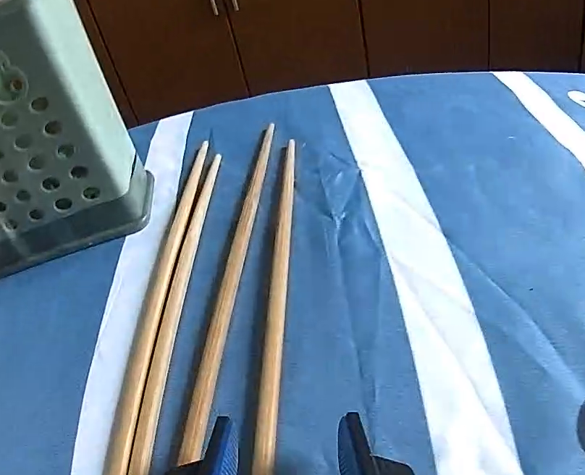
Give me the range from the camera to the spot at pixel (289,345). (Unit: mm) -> ~162 millimeters
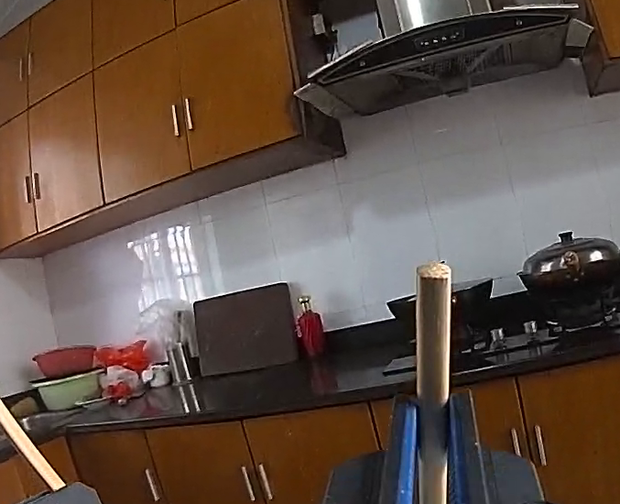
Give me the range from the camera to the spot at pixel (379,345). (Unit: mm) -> ~1883 millimeters
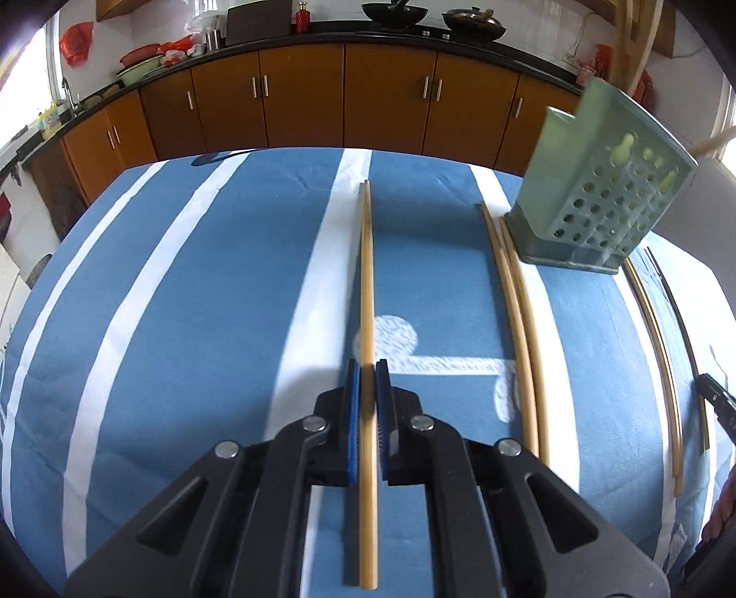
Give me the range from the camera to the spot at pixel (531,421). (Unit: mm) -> ~112 millimeters
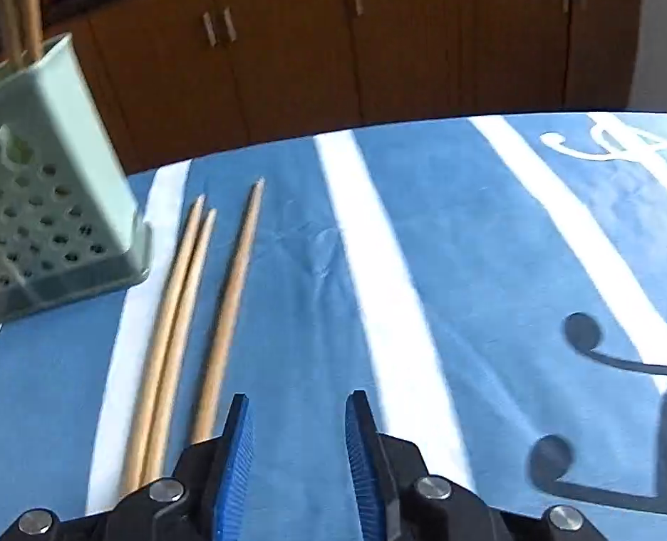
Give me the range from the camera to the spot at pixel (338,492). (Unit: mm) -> ~149 millimeters
